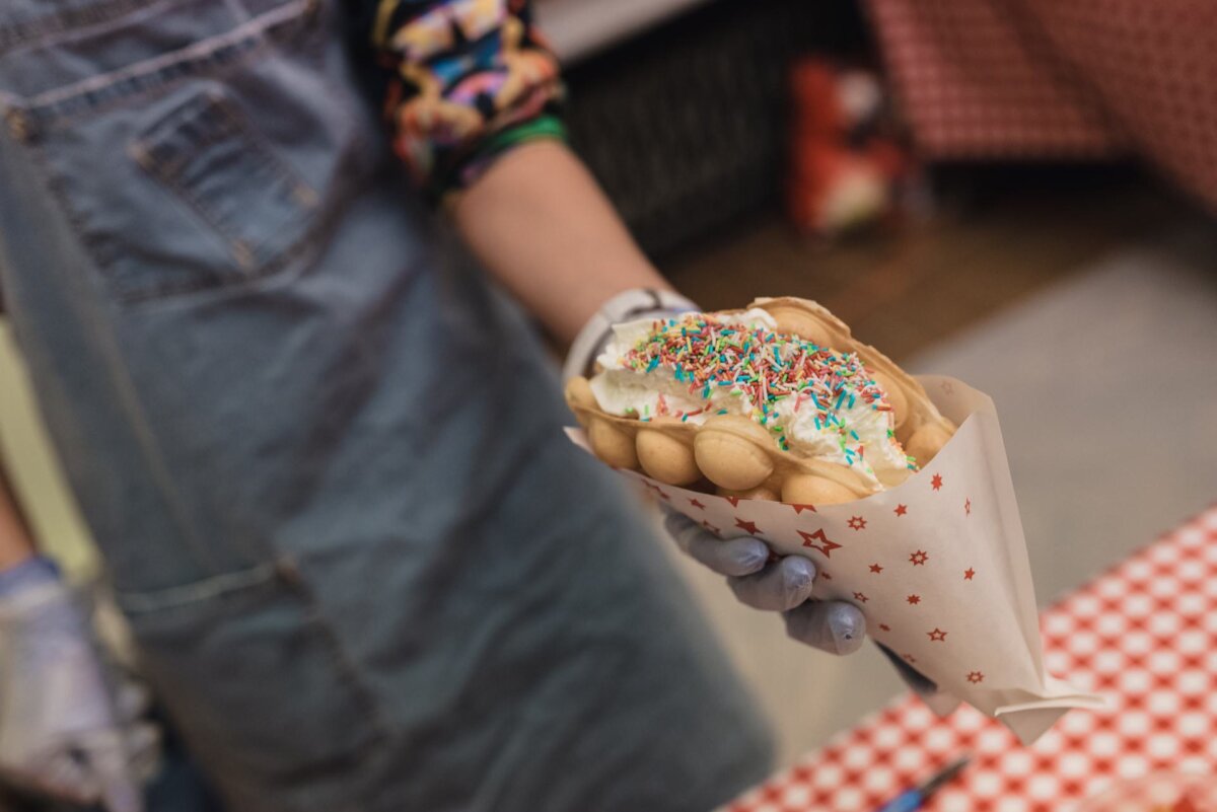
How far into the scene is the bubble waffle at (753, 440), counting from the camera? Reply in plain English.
The bubble waffle at (753, 440) sits 0.670m from the camera.

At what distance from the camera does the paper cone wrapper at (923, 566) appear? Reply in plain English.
The distance between the lens and the paper cone wrapper at (923, 566) is 0.672m.

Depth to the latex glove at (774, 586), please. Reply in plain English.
From where the picture was taken, the latex glove at (774, 586) is about 0.702m away.

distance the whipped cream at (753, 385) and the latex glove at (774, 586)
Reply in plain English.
Straight-line distance, the whipped cream at (753, 385) to the latex glove at (774, 586): 0.087m.

